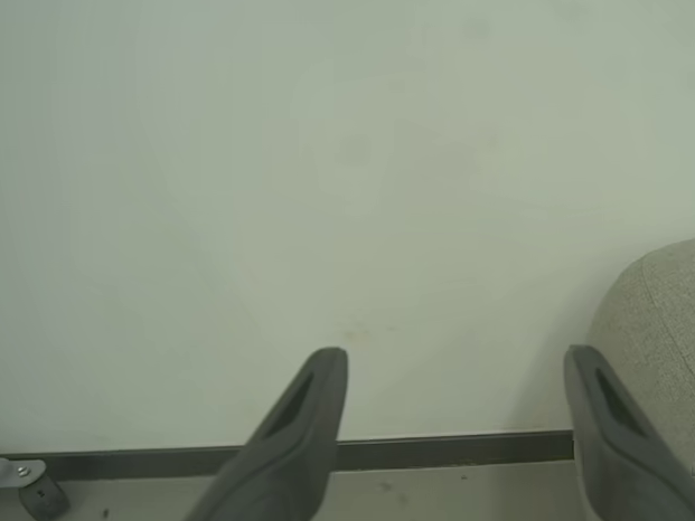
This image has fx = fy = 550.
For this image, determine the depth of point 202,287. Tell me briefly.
Point 202,287 sits about 64.4 centimeters away.
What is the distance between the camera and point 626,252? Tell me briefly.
Around 51.2 centimeters.
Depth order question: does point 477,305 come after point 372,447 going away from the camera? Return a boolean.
False
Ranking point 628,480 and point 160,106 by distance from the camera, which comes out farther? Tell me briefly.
Probably point 160,106.
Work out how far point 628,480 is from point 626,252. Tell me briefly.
Close to 50.1 centimeters.
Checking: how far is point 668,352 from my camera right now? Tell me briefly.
Around 30.8 centimeters.
